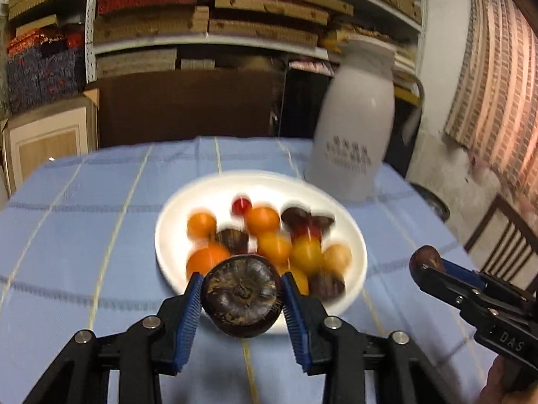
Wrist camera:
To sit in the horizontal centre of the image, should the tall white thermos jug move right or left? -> left
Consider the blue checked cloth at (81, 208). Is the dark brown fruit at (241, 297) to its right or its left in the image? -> right
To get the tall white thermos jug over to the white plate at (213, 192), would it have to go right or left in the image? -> left
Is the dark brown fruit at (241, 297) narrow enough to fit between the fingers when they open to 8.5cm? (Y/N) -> Y
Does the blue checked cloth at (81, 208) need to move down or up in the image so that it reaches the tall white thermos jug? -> up
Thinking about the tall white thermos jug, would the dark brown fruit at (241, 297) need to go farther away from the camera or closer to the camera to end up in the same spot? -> farther
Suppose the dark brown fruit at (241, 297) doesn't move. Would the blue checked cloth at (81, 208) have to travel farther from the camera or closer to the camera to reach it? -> closer
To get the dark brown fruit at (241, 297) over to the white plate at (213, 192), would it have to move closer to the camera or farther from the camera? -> farther
